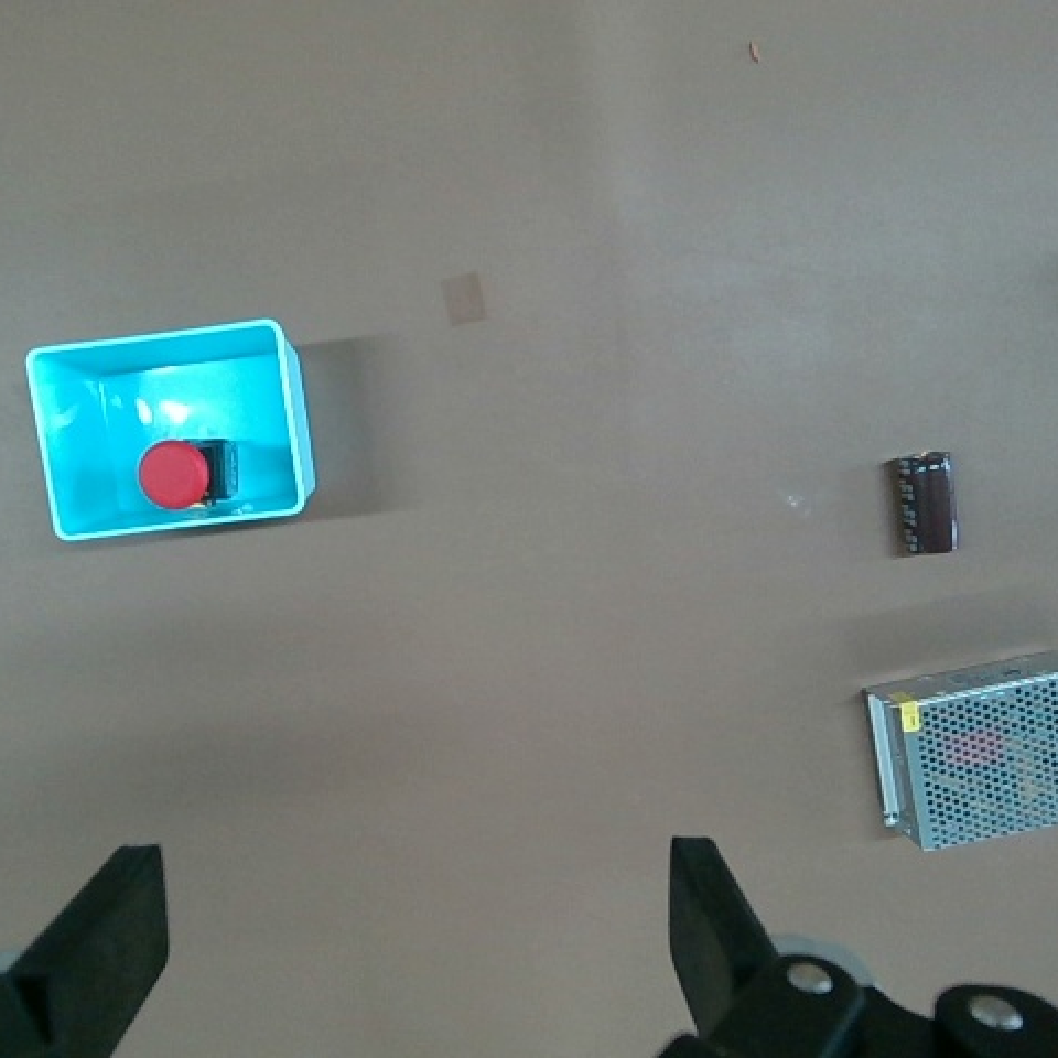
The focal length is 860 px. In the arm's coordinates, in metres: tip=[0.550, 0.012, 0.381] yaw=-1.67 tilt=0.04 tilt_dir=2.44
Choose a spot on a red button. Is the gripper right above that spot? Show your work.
Red button: at (168, 474)
Where the gripper would land: (473, 564)
Offset right in the image: about -0.165 m
Offset up in the image: about 0.064 m
Image right, in the arm's axes = (cos(yaw), sin(yaw)) = (cos(-1.67), sin(-1.67)) = (-0.099, -0.995)
Image up, in the arm's axes = (-sin(yaw), cos(yaw)) = (0.995, -0.099)
Move = offset right * image right + offset up * image up = -0.165 * (-0.099, -0.995) + 0.064 * (0.995, -0.099) = (0.080, 0.158) m
New position = tip + move = (0.550, 0.012) + (0.080, 0.158) = (0.630, 0.170) m
Length of the move = sqrt(0.080^2 + 0.158^2) = 0.177 m
Lined up (within 0.02 m)? 0.177 >= 0.02, so no
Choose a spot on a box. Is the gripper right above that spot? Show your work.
Box: at (62, 474)
Where the gripper would land: (473, 564)
Offset right in the image: about -0.233 m
Offset up in the image: about 0.064 m
Image right, in the arm's axes = (cos(yaw), sin(yaw)) = (cos(-1.67), sin(-1.67)) = (-0.099, -0.995)
Image up, in the arm's axes = (-sin(yaw), cos(yaw)) = (0.995, -0.099)
Move = offset right * image right + offset up * image up = -0.233 * (-0.099, -0.995) + 0.064 * (0.995, -0.099) = (0.087, 0.225) m
New position = tip + move = (0.550, 0.012) + (0.087, 0.225) = (0.637, 0.237) m
Length of the move = sqrt(0.087^2 + 0.225^2) = 0.241 m
Lined up (within 0.02 m)? 0.241 >= 0.02, so no
